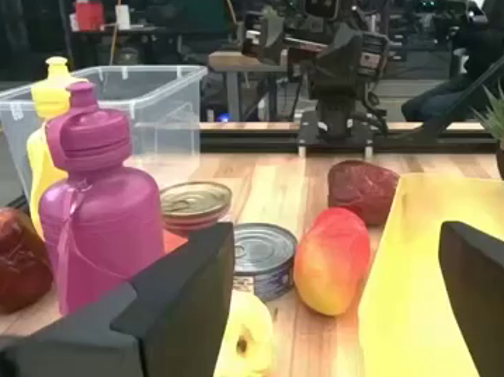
does moving the purple bottle at (98, 206) to the yellow squeeze bottle at (49, 88) mean bringing it closer to the camera or farther from the camera? farther
Does moving the gripper forward 0.6 metres result in the fingertips passing the container at (167, 101)? Reply YES or NO. YES
If the robot's other arm moved the purple bottle at (98, 206) into line with this gripper, toward which side of the image would it move it? right
which direction should the gripper slide sideways so it gets farther from the yellow squeeze bottle at (49, 88)? right
Tell me if the container at (167, 101) is on the right or left side of the gripper as shown in the photo. left
